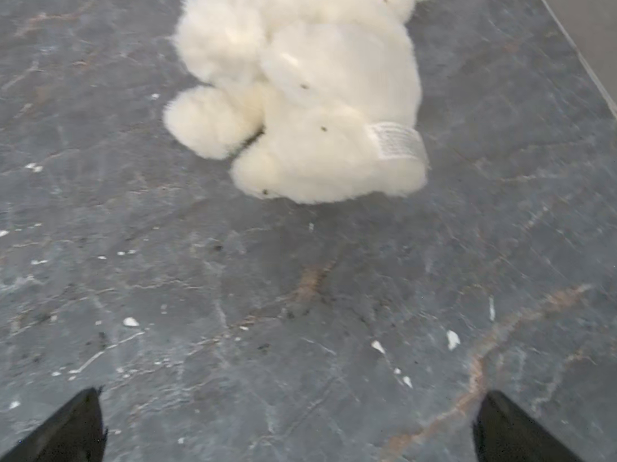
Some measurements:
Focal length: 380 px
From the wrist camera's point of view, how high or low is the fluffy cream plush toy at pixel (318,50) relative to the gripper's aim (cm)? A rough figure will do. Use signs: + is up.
6

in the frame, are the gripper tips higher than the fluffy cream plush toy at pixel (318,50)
no

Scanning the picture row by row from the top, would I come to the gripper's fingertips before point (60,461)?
yes

